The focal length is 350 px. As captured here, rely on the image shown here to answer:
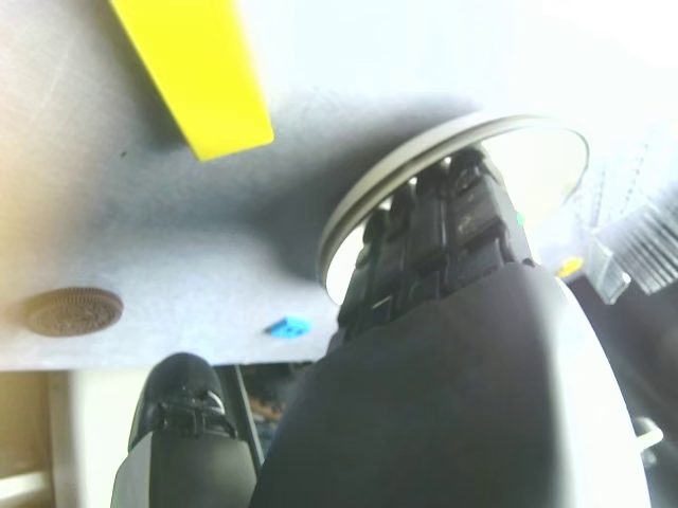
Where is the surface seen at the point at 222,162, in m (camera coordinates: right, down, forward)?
(-0.063, -0.048, 0.156)

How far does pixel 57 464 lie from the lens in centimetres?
47.4

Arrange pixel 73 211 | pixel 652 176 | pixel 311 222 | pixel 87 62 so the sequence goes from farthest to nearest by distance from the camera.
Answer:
pixel 652 176
pixel 311 222
pixel 73 211
pixel 87 62

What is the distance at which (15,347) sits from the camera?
8.26 inches

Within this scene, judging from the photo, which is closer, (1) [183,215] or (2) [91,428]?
(1) [183,215]

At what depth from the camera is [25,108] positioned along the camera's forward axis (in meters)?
0.111

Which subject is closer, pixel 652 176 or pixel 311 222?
pixel 311 222

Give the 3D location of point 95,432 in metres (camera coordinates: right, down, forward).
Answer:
(-0.361, 0.219, 0.464)

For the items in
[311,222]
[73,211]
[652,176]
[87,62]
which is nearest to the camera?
[87,62]

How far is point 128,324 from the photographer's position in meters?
0.237

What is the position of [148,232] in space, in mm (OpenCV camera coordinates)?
(-107, -19, 175)

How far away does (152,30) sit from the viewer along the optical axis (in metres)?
0.099

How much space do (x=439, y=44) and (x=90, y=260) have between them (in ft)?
0.648

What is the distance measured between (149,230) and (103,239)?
0.070 ft

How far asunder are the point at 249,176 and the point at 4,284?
0.132 m

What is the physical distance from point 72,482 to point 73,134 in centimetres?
54.0

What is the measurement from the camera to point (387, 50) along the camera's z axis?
0.144m

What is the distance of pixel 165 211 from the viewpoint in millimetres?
167

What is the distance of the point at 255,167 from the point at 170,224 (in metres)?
0.054

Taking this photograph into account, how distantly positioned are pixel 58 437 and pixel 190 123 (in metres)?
0.591

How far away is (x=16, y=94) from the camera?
0.107 m

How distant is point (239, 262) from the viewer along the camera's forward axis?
0.227 metres

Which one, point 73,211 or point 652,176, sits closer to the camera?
point 73,211
